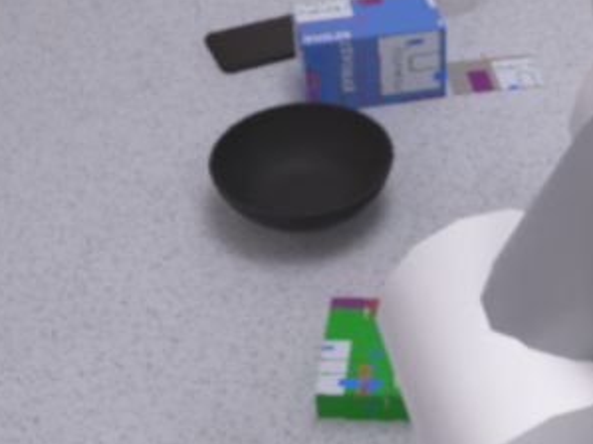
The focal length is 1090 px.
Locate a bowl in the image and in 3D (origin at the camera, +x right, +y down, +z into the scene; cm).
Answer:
[302, 165], at (0.6, -4.7, 91.6)

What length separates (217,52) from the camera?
1.050 metres

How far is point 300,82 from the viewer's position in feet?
3.316

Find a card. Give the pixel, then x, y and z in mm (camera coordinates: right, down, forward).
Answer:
(492, 74), at (183, -139, 1004)

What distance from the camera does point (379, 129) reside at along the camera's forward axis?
2.880ft

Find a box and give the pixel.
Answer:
(371, 50)

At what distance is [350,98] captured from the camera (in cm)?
96.9

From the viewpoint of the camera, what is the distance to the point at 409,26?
93.7 centimetres
